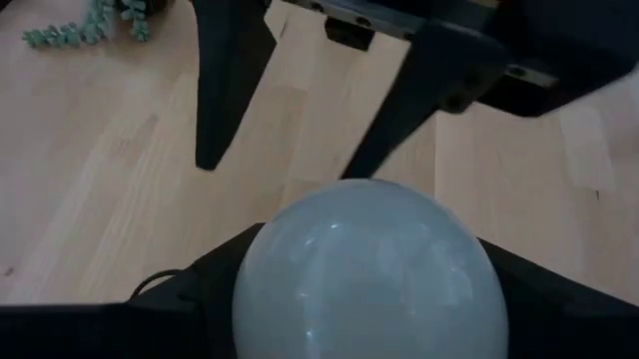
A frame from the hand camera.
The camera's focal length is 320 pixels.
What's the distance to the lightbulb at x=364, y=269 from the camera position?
65 mm.
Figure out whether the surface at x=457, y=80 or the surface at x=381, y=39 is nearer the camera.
The surface at x=457, y=80.
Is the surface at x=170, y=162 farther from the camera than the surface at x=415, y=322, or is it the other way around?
The surface at x=170, y=162.
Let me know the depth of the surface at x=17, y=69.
307 mm.
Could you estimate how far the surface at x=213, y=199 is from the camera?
261 mm.
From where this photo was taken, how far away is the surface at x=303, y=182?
270 mm.
